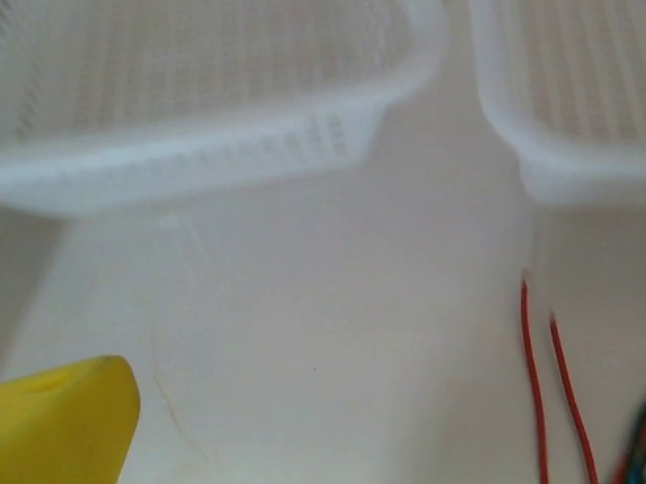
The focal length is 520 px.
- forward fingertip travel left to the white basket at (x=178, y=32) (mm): 294
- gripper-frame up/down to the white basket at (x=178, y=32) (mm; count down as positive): -16
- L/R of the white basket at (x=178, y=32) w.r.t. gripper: left
